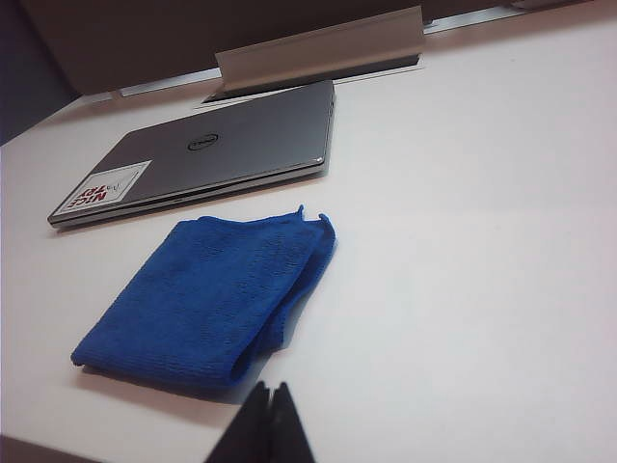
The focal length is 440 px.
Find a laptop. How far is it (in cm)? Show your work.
Pixel: (264, 140)
Endpoints: (74, 189), (330, 124)
Apparent size = sqrt((330 - 74)**2 + (189 - 124)**2) = 264 px
Physical size ~ 32.4 cm
Distance from the camera = focal length * physical size / apparent size = 440 * 32.4 / 264 = 54.0 cm
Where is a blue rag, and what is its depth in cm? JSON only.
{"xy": [206, 304], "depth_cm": 29.8}
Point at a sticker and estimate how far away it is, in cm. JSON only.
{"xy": [106, 187], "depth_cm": 51.7}
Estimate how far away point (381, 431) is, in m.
0.211
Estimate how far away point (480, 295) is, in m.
0.261
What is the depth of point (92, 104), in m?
1.061
